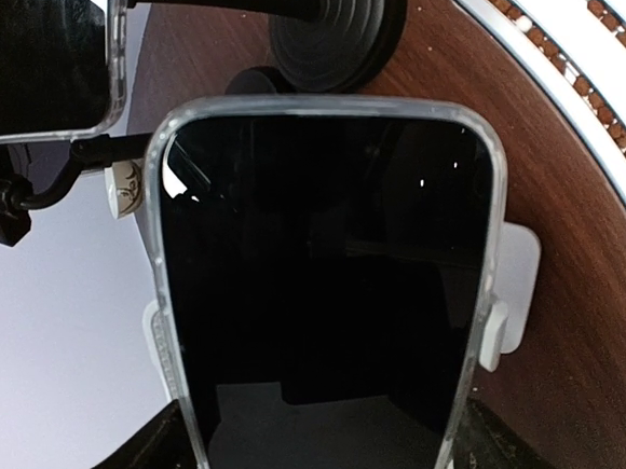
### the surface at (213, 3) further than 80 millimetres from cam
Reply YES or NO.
YES

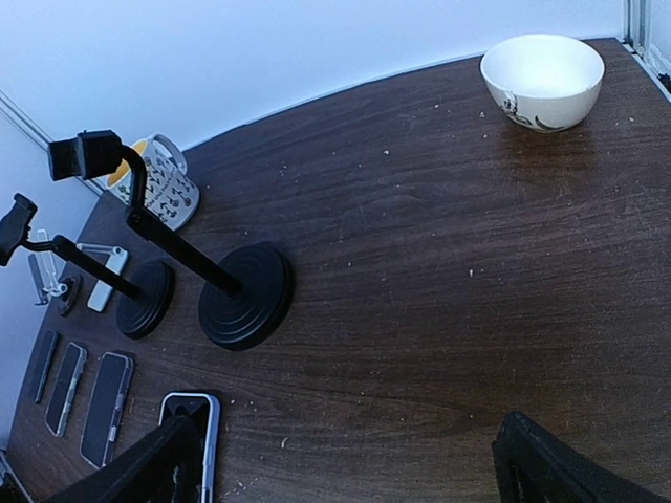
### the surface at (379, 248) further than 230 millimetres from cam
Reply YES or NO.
YES

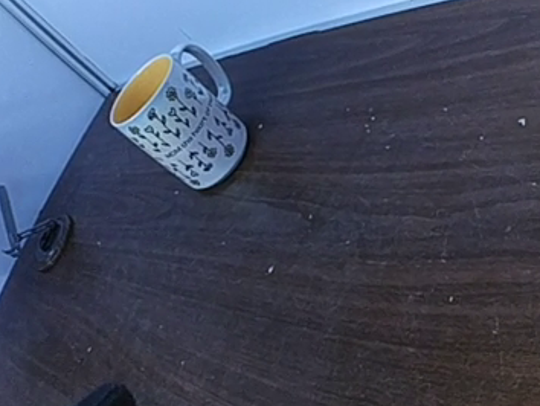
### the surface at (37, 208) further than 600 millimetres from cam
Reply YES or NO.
YES

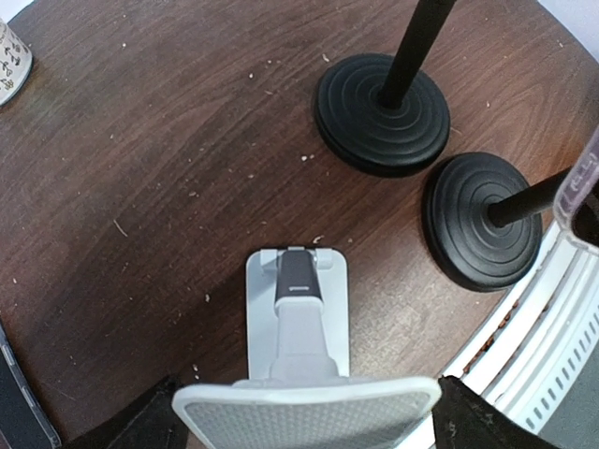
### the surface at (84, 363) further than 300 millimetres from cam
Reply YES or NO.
NO

